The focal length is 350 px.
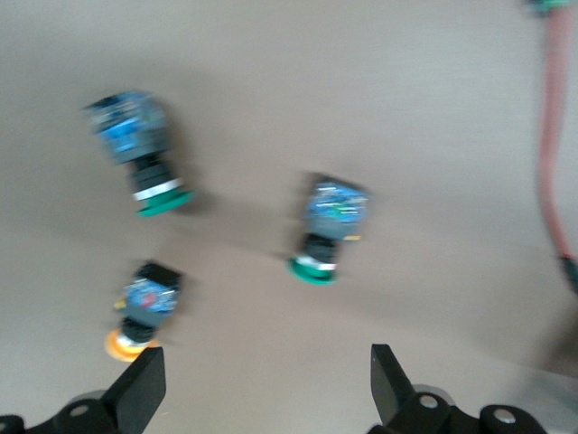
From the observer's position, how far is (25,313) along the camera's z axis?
1.010 feet

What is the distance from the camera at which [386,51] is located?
232 millimetres

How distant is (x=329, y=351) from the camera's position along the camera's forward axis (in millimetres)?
331

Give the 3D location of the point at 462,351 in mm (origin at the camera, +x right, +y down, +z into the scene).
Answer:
(164, 125, 333)

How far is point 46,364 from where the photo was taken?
1.086 feet

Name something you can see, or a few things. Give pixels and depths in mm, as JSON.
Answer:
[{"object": "yellow-orange button", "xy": [144, 313], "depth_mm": 278}]

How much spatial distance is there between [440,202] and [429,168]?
0.100ft

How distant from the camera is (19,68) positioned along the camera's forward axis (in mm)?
232

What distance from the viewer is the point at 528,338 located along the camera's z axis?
0.33m

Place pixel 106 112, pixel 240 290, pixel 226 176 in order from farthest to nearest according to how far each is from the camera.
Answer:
pixel 240 290 > pixel 226 176 > pixel 106 112

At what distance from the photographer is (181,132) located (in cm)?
25.2

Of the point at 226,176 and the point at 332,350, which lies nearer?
the point at 226,176

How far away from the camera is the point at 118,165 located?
260mm

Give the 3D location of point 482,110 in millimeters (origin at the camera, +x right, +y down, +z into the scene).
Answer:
(136, -79, 248)

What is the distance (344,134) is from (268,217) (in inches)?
3.39

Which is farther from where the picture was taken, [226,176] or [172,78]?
[226,176]

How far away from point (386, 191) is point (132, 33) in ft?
0.68

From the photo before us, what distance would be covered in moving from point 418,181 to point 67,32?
10.36 inches
